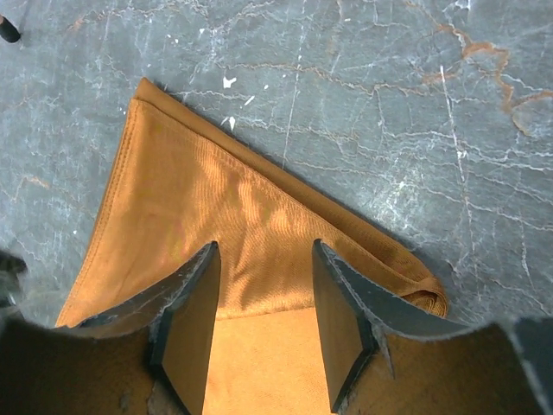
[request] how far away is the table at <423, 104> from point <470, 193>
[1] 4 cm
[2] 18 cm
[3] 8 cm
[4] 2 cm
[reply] [1]
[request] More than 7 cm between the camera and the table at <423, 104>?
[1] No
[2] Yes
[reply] [2]
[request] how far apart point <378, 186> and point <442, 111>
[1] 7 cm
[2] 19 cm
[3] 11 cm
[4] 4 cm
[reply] [4]
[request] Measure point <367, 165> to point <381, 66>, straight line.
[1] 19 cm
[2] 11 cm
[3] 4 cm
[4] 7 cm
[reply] [3]
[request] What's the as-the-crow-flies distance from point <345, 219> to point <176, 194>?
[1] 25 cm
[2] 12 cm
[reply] [2]
